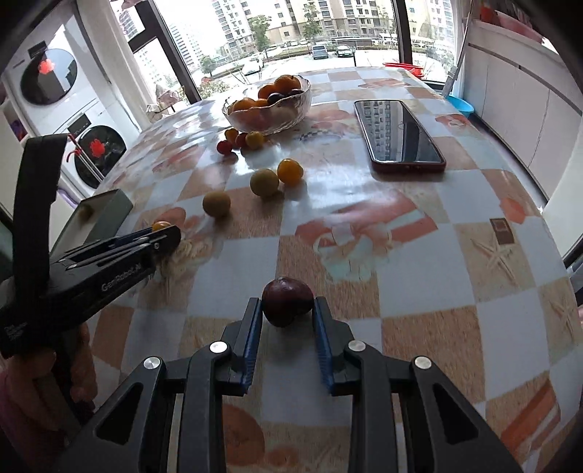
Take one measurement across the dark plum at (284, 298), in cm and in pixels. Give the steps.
Physical span ≈ 2.5 cm
Opposite edges: (272, 280), (297, 317)
Apparent span = √((297 − 272)² + (317 − 280)²) = 45 px
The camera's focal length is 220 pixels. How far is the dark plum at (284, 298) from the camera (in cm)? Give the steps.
Depth = focal length × physical span / apparent span = 220 × 2.5 / 45 = 12.2 cm
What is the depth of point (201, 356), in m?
0.07
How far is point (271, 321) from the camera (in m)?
0.12
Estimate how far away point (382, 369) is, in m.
0.06
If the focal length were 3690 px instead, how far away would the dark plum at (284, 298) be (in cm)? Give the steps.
Depth = focal length × physical span / apparent span = 3690 × 2.5 / 45 = 205.0 cm
